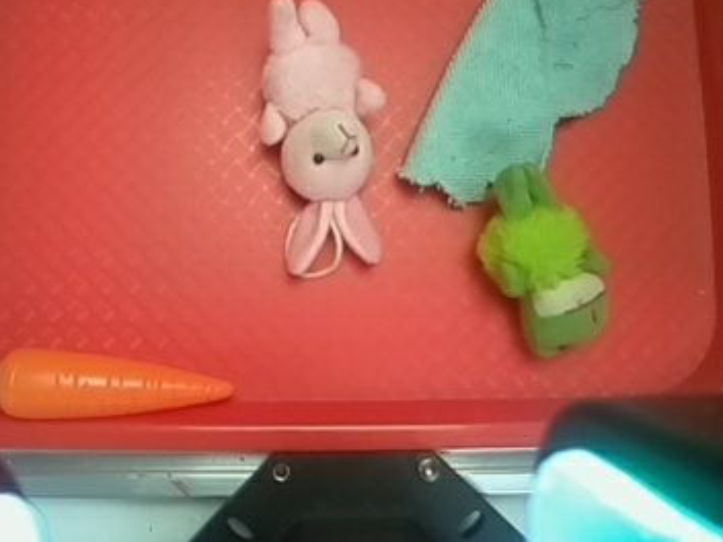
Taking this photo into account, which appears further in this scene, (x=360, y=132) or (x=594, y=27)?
(x=594, y=27)

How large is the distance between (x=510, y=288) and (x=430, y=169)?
6.0 centimetres

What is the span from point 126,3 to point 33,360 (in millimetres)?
163

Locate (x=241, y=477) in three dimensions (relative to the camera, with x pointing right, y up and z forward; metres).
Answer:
(-0.052, -0.090, 0.292)

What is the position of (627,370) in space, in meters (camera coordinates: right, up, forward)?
(0.116, -0.043, 0.304)

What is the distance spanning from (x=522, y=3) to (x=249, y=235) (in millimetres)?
157

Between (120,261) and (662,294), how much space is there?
0.781ft

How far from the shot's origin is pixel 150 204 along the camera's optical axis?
0.945ft

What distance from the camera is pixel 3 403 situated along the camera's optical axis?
10.09 inches

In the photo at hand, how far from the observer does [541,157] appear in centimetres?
30.0

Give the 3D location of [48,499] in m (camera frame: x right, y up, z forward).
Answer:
(-0.136, -0.100, 0.282)

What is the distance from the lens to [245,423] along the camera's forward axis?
10.84 inches

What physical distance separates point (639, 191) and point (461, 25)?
4.29 inches

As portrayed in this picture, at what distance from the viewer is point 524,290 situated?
0.274 m

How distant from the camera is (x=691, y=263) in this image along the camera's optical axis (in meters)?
0.310

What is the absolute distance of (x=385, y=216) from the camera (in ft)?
0.979

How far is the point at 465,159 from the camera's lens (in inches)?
11.61

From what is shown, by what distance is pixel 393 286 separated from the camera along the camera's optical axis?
297 millimetres
